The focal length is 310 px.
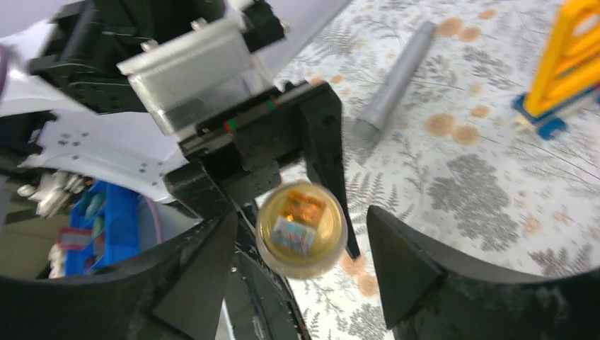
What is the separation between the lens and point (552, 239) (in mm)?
330

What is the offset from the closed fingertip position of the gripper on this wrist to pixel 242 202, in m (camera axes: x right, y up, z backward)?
(-0.044, -0.003, -0.076)

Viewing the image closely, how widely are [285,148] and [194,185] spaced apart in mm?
64

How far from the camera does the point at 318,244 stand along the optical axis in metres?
0.14

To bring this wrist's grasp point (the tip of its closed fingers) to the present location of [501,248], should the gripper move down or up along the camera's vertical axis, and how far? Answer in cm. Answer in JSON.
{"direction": "down", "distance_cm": 6.9}

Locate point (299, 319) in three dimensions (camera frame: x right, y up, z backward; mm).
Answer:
(-5, -223, -467)

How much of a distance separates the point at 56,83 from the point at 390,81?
1.394 ft

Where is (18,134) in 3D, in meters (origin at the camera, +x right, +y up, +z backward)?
(-0.349, 0.048, -0.371)

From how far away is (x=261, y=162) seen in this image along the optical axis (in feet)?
0.64

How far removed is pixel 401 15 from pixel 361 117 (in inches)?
9.78

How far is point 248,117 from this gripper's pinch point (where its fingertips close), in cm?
5.6

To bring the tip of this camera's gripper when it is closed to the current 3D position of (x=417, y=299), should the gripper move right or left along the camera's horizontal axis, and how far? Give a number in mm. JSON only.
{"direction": "right", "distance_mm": 33}

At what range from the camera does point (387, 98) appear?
0.48m

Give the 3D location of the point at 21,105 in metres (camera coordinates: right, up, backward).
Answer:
(-0.251, 0.060, -0.270)

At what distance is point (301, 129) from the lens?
180 millimetres

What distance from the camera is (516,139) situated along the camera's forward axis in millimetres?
386

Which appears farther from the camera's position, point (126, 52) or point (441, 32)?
point (441, 32)

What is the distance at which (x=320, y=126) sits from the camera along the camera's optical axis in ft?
0.55

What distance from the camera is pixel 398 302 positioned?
0.10 metres

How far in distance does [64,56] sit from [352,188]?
1.289 feet

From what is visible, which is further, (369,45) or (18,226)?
(18,226)

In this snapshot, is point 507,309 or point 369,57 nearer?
point 507,309

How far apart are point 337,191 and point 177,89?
121mm

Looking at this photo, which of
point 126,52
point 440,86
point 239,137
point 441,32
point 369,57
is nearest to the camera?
point 239,137

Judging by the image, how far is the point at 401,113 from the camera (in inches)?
19.47

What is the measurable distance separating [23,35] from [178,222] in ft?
1.81

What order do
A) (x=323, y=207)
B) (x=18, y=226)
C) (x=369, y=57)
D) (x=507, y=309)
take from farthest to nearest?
1. (x=18, y=226)
2. (x=369, y=57)
3. (x=323, y=207)
4. (x=507, y=309)
